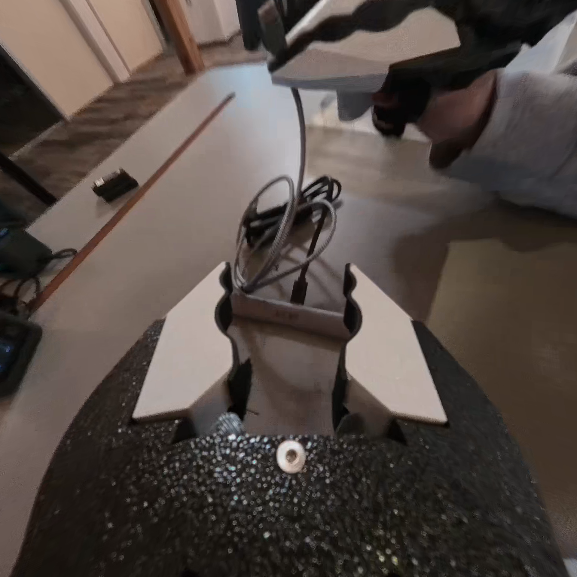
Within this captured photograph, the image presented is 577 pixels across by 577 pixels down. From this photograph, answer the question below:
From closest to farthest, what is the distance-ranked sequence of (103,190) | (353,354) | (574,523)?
1. (353,354)
2. (574,523)
3. (103,190)

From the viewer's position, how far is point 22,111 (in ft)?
8.654

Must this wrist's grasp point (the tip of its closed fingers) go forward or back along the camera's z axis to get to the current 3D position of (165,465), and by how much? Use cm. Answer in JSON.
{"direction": "back", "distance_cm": 10.4}

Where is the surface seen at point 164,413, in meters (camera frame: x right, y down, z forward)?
(-0.031, 0.032, 0.061)

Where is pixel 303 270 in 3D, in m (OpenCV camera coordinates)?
(0.015, -0.018, 0.238)

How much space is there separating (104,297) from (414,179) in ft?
1.269

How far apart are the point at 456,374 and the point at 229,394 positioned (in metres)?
0.067

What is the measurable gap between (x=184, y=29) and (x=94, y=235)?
3.658m

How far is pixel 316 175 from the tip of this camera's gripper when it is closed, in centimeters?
22.2

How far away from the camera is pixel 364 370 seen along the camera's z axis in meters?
0.072

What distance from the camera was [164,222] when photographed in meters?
0.335

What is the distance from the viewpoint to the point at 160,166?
1.376ft

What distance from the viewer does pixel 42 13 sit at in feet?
8.507

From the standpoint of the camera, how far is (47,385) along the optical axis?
9.20 inches

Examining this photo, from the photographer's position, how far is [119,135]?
93.51 inches

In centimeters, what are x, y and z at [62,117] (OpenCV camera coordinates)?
(-268.7, -203.1, 287.3)

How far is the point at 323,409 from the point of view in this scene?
0.178m

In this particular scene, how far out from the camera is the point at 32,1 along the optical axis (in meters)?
2.511

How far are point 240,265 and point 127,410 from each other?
21.4 cm

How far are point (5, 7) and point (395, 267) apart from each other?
448.4 cm

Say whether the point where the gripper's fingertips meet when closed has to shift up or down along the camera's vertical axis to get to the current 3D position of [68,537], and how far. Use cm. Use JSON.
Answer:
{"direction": "down", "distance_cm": 5.9}

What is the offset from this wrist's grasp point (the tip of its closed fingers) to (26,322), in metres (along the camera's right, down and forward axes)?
(-0.276, 0.051, 0.103)

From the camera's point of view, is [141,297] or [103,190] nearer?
[141,297]

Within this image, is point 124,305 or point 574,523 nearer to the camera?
point 574,523

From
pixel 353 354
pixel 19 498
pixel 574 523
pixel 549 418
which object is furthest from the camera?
pixel 19 498

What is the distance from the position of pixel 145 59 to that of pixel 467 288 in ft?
17.385

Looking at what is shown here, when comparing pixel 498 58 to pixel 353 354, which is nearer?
pixel 353 354
